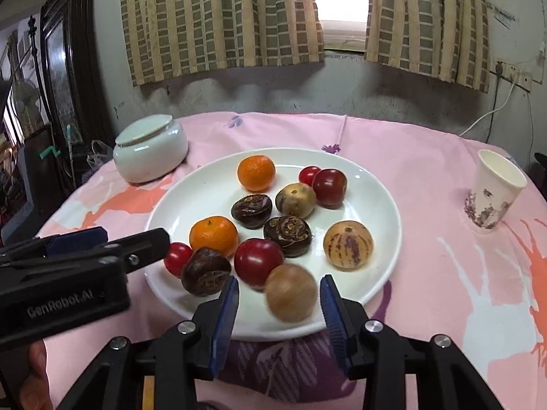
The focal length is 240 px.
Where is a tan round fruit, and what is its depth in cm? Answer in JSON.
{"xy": [290, 292], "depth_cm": 14.1}
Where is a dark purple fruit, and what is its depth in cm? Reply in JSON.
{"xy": [205, 271], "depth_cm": 16.5}
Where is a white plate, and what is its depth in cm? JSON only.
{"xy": [376, 205], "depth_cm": 23.4}
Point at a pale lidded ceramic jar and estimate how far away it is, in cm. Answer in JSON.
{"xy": [150, 153], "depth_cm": 31.5}
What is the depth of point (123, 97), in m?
1.032
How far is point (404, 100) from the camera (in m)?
0.743
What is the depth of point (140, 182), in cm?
34.7
